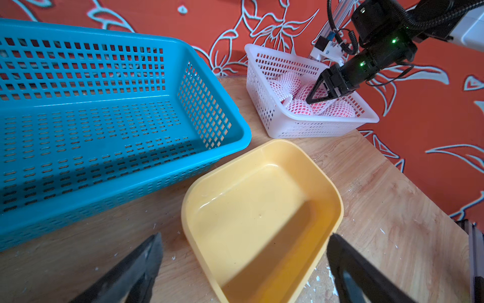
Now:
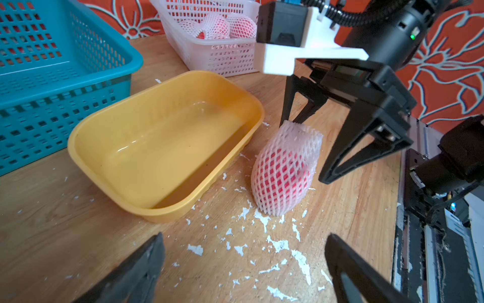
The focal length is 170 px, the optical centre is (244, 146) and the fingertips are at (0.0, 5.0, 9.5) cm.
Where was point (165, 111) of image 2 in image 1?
[245, 171]
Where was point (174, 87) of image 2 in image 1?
[258, 153]
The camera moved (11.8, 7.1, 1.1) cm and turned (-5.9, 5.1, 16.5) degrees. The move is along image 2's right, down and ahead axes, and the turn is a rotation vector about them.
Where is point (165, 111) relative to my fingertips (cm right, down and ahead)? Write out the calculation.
Same point in image 1: (245, 171)
Lens distortion: small
Corrected for the turn = (245, 171) rotated by (5.9, -5.1, -16.5) degrees = (235, 154)
Disparity in x = 235 − 165 = 70 px
Pixels from centre = 235 − 244 = -9 px
Depth = (focal length × move right − pixels from centre × move ahead) / disparity = (170 × 11.8 − (-9) × 1.1) / 70 = (2006 − (-9.9)) / 70 = 2015.9 / 70 = 28.8 cm
Right of the camera ≈ -13.5 cm
Down from the camera ≈ -5.6 cm
From the fingertips = (right, down, depth) − fingertips = (-13.5, -5.6, 28.8) − (0.0, 5.0, 9.5) = (-13.5, -10.6, 19.3) cm
Between the fingers? no
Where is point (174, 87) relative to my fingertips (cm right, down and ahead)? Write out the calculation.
Same point in image 1: (258, 153)
Lens distortion: small
Corrected for the turn = (258, 153) rotated by (5.9, -5.1, -16.5) degrees = (242, 134)
Disparity in x = 242 − 174 = 68 px
Pixels from centre = 242 − 244 = -2 px
Depth = (focal length × move right − pixels from centre × move ahead) / disparity = (170 × 11.8 − (-2) × 1.1) / 68 = (2006 − (-2.2)) / 68 = 2008.2 / 68 = 29.5 cm
Right of the camera ≈ -12.4 cm
Down from the camera ≈ -9.6 cm
From the fingertips = (right, down, depth) − fingertips = (-12.4, -9.6, 29.5) − (0.0, 5.0, 9.5) = (-12.4, -14.6, 20.0) cm
Between the fingers? no
